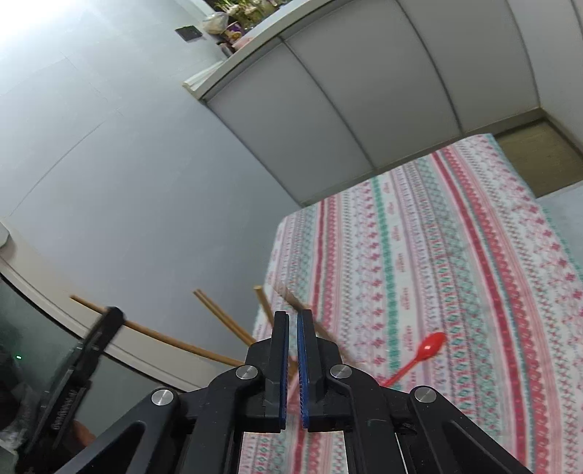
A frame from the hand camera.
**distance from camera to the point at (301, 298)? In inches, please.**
It's 18.7 inches away.

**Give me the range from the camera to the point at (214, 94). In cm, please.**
I'd say 82.3 centimeters.

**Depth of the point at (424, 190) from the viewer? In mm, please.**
That's 429 millimeters.

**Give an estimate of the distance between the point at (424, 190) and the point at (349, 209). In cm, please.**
I get 17.2 centimeters.

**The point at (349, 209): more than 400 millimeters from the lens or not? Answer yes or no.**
Yes

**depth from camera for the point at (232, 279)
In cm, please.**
75.5 centimeters from the camera.

